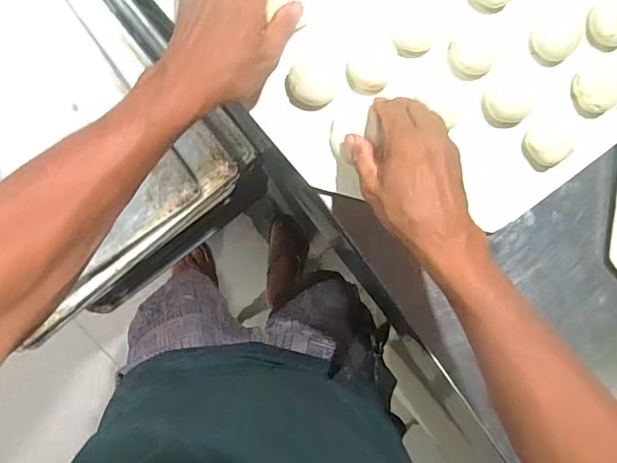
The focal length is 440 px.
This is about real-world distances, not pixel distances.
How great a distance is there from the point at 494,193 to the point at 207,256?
2.951 feet

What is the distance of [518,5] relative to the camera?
1.424 ft

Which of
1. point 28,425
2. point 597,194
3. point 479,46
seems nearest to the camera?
point 479,46

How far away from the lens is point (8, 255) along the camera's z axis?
0.25m

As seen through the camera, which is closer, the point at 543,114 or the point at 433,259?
the point at 433,259

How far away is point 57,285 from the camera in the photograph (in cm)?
27.5

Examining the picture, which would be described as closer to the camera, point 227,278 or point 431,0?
point 431,0

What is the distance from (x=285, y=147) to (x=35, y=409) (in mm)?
1201

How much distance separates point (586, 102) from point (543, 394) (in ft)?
0.96

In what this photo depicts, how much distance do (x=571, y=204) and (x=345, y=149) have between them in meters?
0.26

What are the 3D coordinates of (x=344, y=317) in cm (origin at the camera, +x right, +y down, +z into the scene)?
(5.4, 12.6, 65.6)

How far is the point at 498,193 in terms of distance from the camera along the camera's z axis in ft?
1.49

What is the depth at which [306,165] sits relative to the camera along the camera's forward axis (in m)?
0.43

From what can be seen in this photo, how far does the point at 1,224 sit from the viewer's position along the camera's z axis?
0.827 ft

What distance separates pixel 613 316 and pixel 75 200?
53.7cm

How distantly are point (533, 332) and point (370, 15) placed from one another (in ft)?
1.04

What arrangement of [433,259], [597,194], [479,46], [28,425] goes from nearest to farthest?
[433,259]
[479,46]
[597,194]
[28,425]

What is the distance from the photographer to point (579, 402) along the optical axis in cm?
29.7

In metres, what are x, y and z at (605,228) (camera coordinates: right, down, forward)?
(0.319, -0.003, 0.474)

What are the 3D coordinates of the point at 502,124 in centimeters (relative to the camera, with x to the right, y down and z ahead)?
(19.4, -10.8, 43.8)

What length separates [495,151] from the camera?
44.7cm

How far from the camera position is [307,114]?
0.42 m

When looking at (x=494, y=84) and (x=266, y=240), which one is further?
(x=266, y=240)
